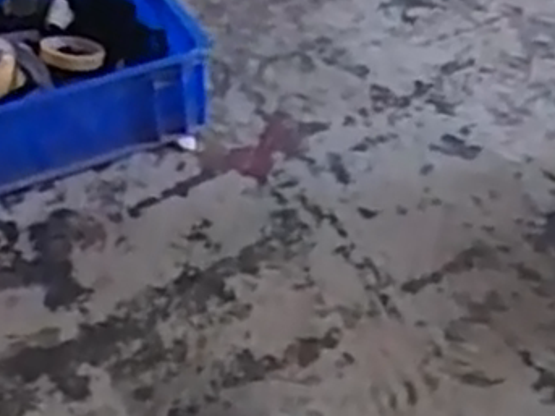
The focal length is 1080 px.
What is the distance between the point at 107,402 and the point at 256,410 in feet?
0.572

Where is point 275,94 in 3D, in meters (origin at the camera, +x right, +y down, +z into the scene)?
(-0.002, -0.178, 1.705)

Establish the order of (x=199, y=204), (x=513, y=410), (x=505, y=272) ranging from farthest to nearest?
(x=199, y=204), (x=505, y=272), (x=513, y=410)

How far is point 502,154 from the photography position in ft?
5.087

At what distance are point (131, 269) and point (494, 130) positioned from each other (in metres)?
0.573

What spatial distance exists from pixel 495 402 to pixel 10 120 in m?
0.779

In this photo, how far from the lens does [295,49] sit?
178.3 centimetres

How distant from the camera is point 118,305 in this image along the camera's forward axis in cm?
138.2

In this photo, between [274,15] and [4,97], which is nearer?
[4,97]

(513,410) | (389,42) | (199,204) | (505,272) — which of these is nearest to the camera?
(513,410)

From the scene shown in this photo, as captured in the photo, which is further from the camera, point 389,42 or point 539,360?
point 389,42

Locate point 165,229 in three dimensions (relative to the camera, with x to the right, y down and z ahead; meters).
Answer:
(-0.153, 0.029, 1.493)

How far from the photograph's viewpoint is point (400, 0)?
190.4 centimetres

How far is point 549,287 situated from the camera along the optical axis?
1.359 meters

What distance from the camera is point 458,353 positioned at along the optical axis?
129.6 centimetres

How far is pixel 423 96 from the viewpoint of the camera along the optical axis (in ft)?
5.494

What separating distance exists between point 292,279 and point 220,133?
33.9cm

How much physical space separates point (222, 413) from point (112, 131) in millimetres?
511

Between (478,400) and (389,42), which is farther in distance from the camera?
(389,42)

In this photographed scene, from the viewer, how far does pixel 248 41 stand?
1.847 m

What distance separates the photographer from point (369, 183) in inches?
60.13

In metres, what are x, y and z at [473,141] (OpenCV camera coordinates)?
(0.289, -0.098, 1.586)

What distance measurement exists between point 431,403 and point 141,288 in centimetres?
40.2
